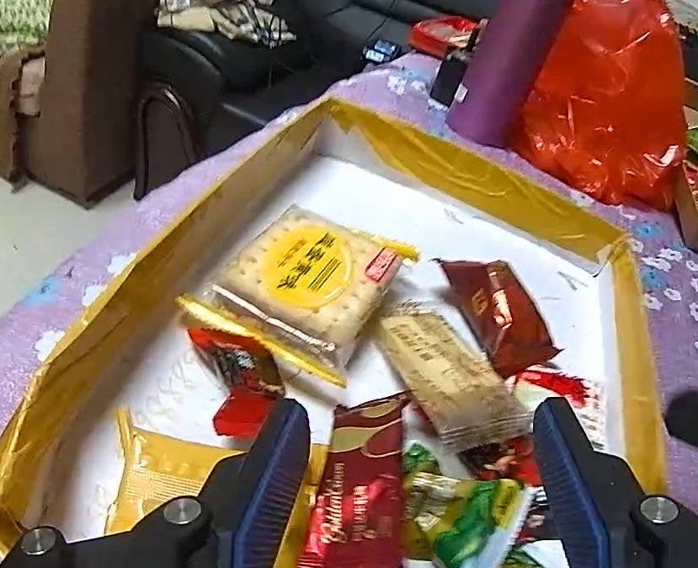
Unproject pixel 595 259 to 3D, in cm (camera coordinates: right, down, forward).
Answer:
(17.2, -1.7, 33.5)

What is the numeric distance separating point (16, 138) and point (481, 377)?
1.611 m

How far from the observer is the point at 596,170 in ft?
1.389

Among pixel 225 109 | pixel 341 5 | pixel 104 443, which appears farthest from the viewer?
pixel 341 5

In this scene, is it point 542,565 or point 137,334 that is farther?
point 137,334

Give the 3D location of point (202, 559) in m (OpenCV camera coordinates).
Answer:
(-0.025, 0.044, 0.073)

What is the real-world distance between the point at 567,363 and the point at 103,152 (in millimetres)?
1401

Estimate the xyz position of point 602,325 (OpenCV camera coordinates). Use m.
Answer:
(0.158, 0.027, 0.298)

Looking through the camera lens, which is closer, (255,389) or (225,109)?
(255,389)

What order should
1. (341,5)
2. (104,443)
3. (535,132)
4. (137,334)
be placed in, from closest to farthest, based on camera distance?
1. (104,443)
2. (137,334)
3. (535,132)
4. (341,5)

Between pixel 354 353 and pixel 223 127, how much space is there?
43.40 inches

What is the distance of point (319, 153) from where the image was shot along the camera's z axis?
354 mm

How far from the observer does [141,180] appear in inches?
56.99

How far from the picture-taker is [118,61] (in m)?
1.170

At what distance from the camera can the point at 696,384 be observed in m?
0.285

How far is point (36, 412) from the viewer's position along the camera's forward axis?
0.467ft

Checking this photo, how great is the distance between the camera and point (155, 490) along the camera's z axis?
141 mm

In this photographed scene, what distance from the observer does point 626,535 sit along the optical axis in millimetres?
69

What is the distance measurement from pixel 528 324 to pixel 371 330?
0.257 feet

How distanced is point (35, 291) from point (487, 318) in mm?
225

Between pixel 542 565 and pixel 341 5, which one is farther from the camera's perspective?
pixel 341 5

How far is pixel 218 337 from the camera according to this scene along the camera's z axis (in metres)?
0.210

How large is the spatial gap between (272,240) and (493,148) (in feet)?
0.917
